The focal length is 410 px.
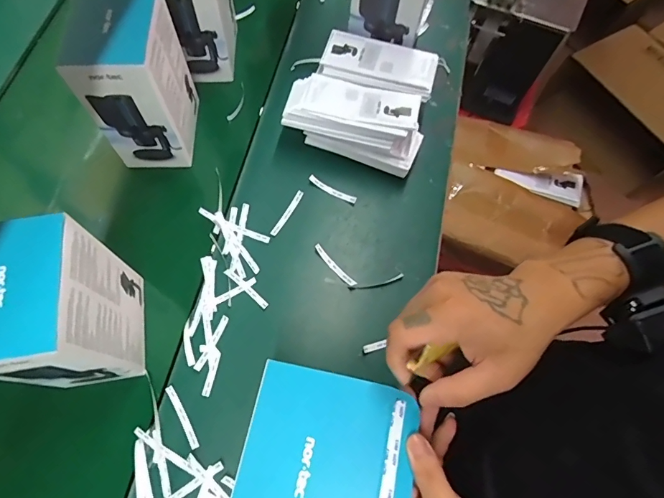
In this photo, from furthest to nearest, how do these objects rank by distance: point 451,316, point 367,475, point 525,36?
point 525,36 > point 367,475 > point 451,316

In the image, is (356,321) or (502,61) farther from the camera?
(502,61)

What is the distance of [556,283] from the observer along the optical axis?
0.31 metres

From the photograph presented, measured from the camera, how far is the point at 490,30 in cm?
99.1

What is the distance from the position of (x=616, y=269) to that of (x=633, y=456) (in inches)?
4.78

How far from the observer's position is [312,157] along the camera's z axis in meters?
0.72

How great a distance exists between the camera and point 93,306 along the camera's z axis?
0.45 m

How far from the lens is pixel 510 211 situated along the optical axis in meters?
0.92

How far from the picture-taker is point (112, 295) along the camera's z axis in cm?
50.2

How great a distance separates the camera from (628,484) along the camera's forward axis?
0.26m

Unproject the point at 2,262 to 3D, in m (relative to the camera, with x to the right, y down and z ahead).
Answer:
(-0.333, 0.014, 0.388)

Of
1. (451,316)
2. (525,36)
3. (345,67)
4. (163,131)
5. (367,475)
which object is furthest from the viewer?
(525,36)

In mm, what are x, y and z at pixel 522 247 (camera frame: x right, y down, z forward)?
(393, -2, 897)

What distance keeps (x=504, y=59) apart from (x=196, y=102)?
722 millimetres

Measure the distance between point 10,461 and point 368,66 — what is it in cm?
89.8

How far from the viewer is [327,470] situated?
0.32 metres

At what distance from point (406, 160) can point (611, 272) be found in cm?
41.1

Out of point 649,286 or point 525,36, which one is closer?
point 649,286

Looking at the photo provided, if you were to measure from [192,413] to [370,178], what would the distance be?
1.533 feet

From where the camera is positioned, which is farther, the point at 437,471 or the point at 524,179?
the point at 524,179

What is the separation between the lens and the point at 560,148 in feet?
3.25

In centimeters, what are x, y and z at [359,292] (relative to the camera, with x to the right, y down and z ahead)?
(4.1, 6.6, 63.8)

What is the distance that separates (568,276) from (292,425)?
23.7cm
